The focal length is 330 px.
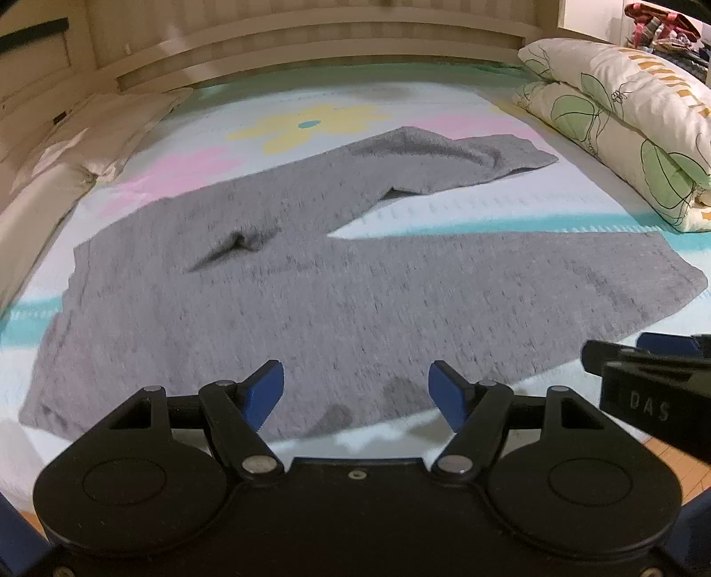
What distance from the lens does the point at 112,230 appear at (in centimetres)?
38.0

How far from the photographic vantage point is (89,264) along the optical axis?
0.347 metres

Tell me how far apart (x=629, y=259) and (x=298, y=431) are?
1.419ft

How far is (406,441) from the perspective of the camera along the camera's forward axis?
0.214m

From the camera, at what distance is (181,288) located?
314mm

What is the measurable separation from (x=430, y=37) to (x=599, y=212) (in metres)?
1.114

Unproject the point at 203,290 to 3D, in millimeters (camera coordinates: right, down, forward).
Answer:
(-159, -1, 311)

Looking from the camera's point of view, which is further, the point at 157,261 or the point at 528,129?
the point at 528,129

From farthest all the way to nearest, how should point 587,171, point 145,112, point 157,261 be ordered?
point 145,112
point 587,171
point 157,261

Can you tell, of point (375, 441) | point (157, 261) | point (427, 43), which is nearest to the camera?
point (375, 441)

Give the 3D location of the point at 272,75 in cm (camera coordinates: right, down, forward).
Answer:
(-33.2, -82.3, 103.3)

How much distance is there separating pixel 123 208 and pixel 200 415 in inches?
23.07

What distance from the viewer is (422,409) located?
230 mm

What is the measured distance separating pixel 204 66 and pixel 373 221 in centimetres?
113.8

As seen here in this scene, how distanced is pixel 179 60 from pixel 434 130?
1.082 metres

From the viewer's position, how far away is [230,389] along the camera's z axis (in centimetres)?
9.8

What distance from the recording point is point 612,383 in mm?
94

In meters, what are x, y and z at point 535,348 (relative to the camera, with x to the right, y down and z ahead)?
(0.151, 0.049, 0.254)

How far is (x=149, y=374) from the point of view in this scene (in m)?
0.239

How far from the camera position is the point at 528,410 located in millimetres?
85

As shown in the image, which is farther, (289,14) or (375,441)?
(289,14)

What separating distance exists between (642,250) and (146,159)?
98.5 cm
